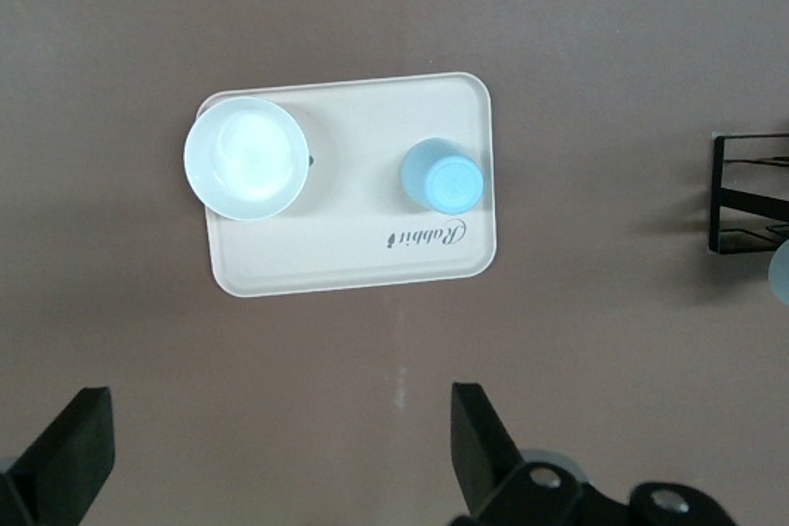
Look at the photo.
**From where the fingers are now, what move reaches the white bowl at pixel 246,147? Give all three directions.**
Left: 2.6 in, up: 2.3 in, forward: 16.7 in.

**From where the fingers are now, what move reaches the light blue cup at pixel 442,179? Give all three directions.**
Right: 4.8 in, up: 1.2 in, forward: 14.3 in.

